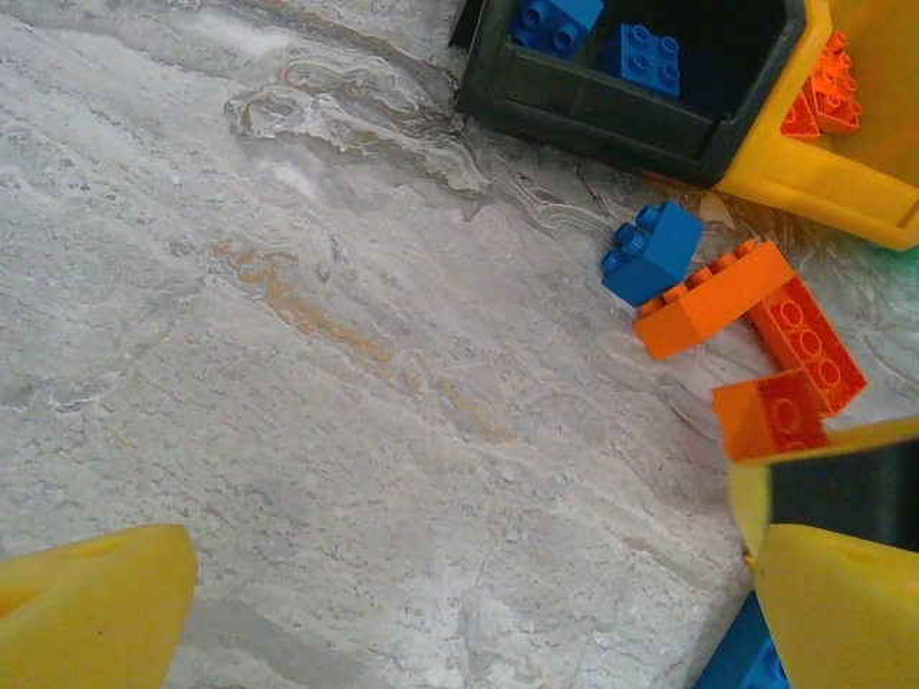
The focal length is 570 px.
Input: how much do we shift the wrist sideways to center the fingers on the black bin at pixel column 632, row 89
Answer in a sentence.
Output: The lateral shift required before the jaws line up with the black bin at pixel column 632, row 89 is 6.2 centimetres right.
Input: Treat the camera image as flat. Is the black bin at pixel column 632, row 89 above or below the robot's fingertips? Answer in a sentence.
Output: The black bin at pixel column 632, row 89 appears above the robot's fingertips in the camera image.
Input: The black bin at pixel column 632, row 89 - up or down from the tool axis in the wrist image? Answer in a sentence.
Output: In the gripper's camera frame, the direction toward the black bin at pixel column 632, row 89 is up.
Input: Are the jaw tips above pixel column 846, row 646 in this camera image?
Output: Yes.
